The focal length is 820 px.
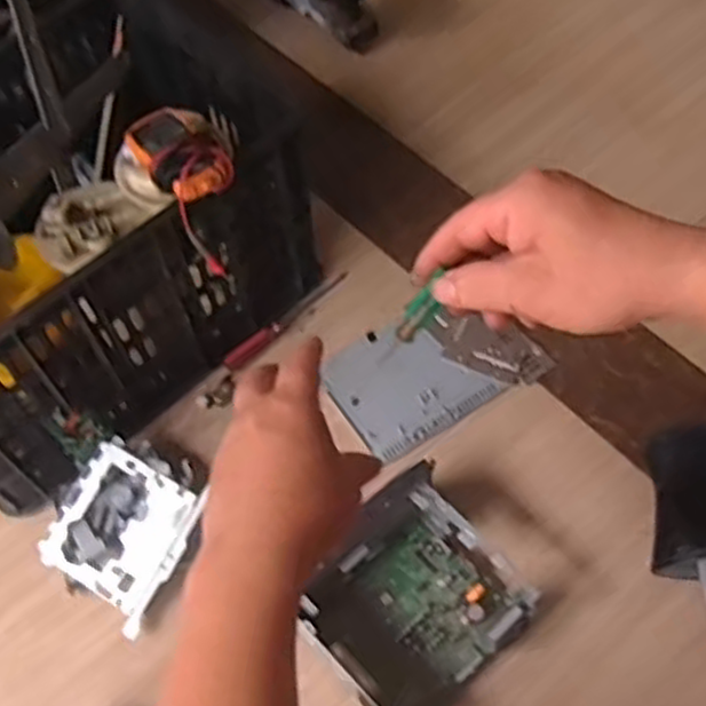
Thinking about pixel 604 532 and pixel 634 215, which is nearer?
pixel 634 215

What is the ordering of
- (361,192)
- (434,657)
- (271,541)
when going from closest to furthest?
(271,541) < (434,657) < (361,192)

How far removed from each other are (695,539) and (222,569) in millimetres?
640

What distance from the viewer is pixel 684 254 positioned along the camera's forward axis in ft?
1.212

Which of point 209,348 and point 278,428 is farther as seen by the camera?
point 209,348

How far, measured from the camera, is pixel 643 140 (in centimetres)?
124.5

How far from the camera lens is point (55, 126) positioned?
900 millimetres

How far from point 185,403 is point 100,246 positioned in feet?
0.794

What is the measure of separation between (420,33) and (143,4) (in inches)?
20.69

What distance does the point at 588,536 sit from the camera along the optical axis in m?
0.873

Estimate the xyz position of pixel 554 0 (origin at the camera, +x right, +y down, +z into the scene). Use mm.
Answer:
(307, -537, 1283)

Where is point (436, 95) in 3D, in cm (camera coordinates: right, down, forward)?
(13.3, -41.1, 133.4)

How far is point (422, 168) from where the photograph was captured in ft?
3.962

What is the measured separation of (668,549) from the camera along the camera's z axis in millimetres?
846

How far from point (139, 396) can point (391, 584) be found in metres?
0.366

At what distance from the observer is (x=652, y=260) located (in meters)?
0.370

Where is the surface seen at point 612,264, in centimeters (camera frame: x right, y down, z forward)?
(11.5, -3.9, 37.0)

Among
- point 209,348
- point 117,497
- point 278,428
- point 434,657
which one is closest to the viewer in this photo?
point 278,428

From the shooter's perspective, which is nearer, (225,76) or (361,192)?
(225,76)

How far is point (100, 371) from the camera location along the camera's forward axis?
87.4 centimetres

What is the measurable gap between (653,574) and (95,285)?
0.627 metres

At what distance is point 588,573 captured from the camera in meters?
0.859

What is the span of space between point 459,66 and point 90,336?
2.600 feet
